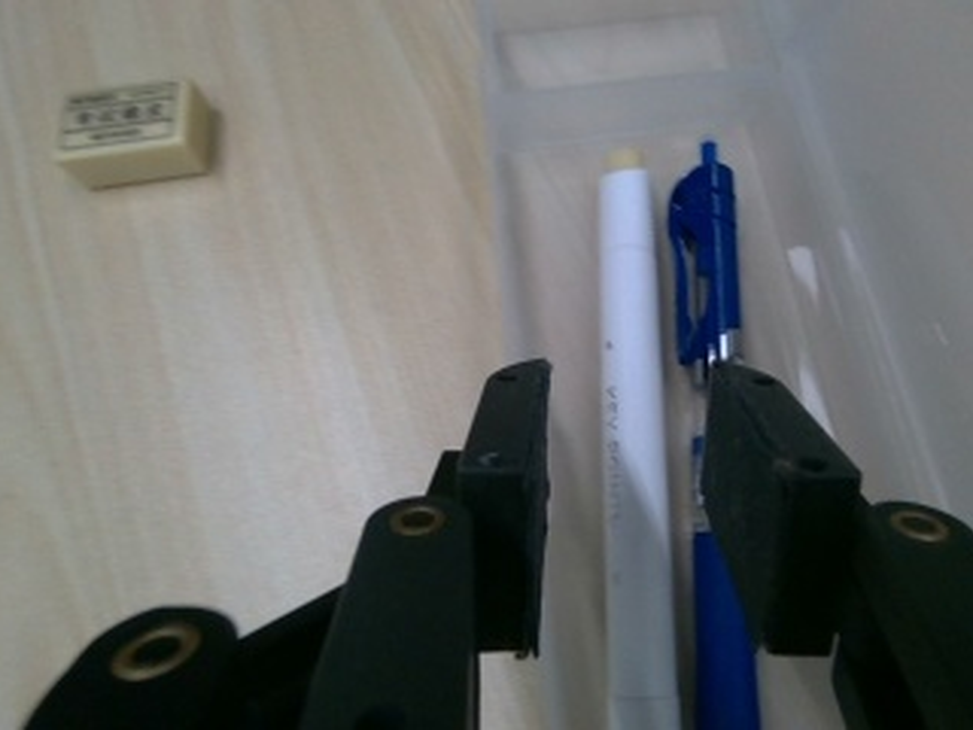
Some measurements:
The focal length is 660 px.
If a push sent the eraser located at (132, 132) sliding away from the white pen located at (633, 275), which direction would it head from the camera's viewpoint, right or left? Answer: left
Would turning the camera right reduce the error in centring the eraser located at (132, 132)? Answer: no
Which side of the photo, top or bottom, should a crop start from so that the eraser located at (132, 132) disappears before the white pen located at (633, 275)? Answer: top
